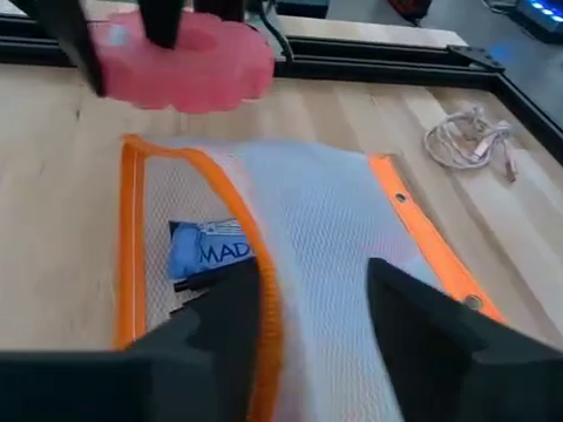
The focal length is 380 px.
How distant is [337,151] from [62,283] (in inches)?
10.07

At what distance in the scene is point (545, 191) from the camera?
0.38 metres

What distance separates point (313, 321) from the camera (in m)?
0.24

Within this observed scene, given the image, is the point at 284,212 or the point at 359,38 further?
the point at 359,38

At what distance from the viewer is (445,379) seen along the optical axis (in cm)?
6.3

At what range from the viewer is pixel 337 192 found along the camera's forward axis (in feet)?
1.08

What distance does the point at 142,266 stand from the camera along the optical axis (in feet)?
0.83

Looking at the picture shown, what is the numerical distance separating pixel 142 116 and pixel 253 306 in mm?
331

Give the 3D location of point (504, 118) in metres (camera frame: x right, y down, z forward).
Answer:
(0.276, -0.114, 0.463)

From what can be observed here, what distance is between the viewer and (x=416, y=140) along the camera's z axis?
40.5cm

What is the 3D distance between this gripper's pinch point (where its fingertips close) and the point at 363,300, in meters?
0.17

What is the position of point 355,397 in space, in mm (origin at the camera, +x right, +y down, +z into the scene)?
(43, 108, 218)

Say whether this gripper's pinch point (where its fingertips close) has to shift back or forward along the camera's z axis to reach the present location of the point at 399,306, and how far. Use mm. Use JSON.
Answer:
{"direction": "back", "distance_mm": 30}

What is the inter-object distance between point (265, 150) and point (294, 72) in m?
0.15

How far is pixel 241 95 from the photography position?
0.24 meters

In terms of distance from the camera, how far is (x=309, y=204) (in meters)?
0.31

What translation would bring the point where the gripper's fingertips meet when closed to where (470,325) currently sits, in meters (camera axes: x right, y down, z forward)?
(0.023, 0.002, -0.043)

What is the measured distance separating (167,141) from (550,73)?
3.10 meters

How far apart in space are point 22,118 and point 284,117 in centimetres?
24.2

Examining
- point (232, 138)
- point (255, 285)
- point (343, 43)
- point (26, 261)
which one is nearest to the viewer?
point (255, 285)

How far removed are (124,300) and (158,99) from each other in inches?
4.94

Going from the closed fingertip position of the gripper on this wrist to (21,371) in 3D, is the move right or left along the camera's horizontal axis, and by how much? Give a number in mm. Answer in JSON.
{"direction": "left", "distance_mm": 34}

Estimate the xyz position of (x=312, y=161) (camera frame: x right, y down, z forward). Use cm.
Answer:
(2.9, -4.7, 35.3)

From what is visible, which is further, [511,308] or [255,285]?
[511,308]

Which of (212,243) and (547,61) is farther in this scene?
(547,61)

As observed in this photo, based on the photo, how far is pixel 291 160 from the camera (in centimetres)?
34.7

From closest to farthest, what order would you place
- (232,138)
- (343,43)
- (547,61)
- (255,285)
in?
1. (255,285)
2. (232,138)
3. (343,43)
4. (547,61)
